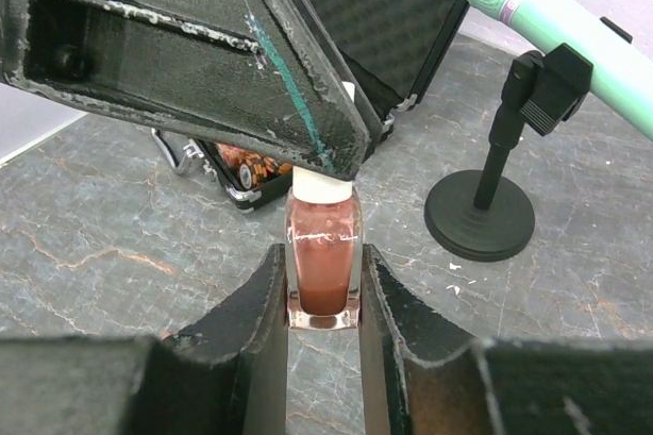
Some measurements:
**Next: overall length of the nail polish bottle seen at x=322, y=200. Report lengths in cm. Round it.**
4

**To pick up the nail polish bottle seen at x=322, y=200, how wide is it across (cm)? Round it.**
2

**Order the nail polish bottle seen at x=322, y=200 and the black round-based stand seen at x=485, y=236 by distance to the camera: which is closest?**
nail polish bottle

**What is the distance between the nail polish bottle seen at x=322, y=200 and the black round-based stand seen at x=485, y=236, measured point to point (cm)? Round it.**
36

